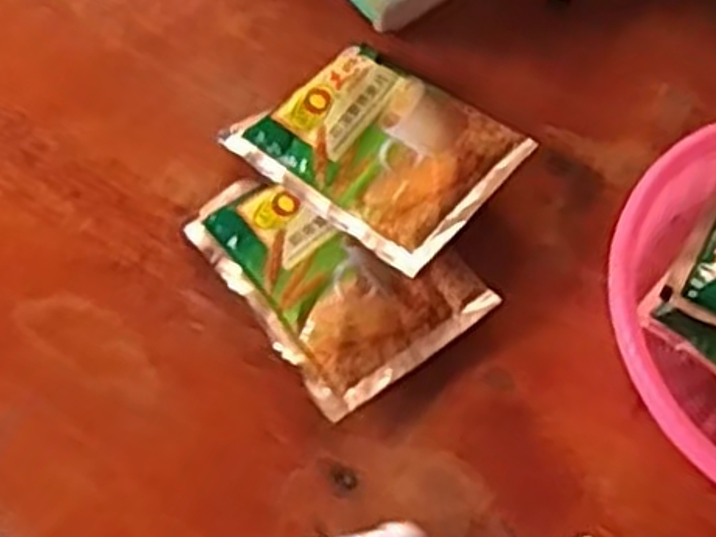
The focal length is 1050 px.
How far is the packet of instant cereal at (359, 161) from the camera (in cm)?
46.6
